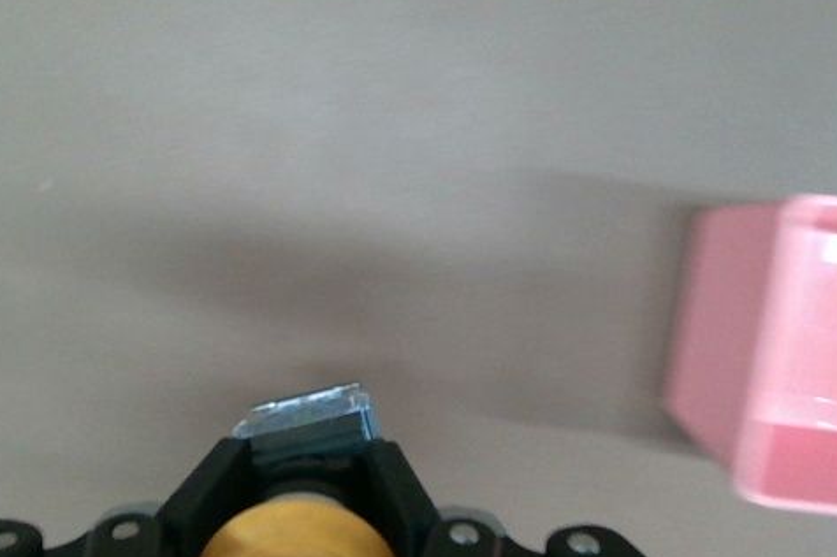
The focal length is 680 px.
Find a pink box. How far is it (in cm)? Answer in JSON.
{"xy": [793, 369], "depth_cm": 30.9}
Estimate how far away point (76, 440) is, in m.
0.296
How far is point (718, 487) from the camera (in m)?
0.313
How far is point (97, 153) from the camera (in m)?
0.287
